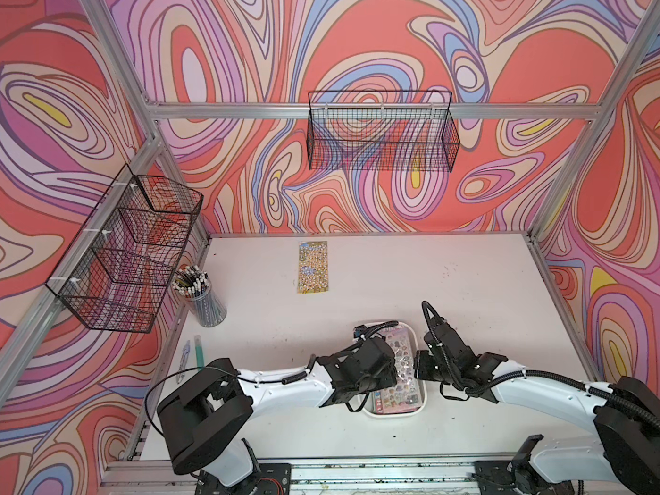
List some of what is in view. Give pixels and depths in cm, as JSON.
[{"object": "mesh pen cup", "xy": [210, 312], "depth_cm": 95.7}]
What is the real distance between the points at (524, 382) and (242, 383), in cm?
43.6
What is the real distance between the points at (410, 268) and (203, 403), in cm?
77.7
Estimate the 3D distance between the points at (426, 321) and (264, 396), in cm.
34.2
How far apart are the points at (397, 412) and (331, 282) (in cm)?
45.0
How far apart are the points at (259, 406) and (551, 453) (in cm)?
50.9
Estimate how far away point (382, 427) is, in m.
0.817
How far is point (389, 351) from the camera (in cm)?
68.1
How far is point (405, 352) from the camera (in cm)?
87.6
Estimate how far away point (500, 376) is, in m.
0.582
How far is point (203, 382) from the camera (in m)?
0.465
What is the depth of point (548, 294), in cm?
107.4
